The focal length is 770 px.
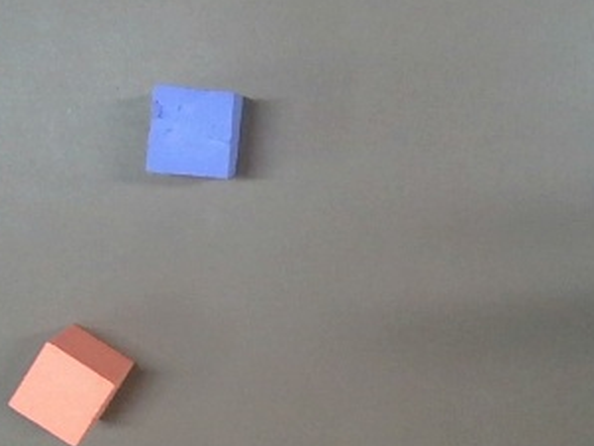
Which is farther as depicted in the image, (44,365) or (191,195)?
(191,195)

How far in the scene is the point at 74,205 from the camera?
0.612m

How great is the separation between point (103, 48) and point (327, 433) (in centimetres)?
35.5

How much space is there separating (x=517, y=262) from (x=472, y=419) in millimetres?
133

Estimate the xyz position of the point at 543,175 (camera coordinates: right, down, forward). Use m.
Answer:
(0.193, -0.037, 0.602)

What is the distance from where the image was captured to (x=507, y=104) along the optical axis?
1.960 ft

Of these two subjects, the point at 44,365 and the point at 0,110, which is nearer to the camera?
the point at 44,365

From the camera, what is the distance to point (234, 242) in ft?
2.008

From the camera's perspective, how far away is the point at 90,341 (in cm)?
60.9

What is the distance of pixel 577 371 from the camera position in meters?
0.617

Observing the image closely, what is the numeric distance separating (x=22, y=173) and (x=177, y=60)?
153 millimetres

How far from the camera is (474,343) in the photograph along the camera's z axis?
0.616 metres

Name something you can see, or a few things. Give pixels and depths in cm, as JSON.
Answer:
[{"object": "orange block", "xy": [72, 385], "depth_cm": 56.4}, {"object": "purple block", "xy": [193, 129], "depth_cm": 54.5}]

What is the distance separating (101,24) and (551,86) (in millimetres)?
351

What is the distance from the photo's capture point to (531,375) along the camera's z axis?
0.618 metres

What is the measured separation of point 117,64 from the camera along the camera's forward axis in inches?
23.62

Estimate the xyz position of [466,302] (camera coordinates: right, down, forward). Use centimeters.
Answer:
(13.5, 6.3, 61.3)
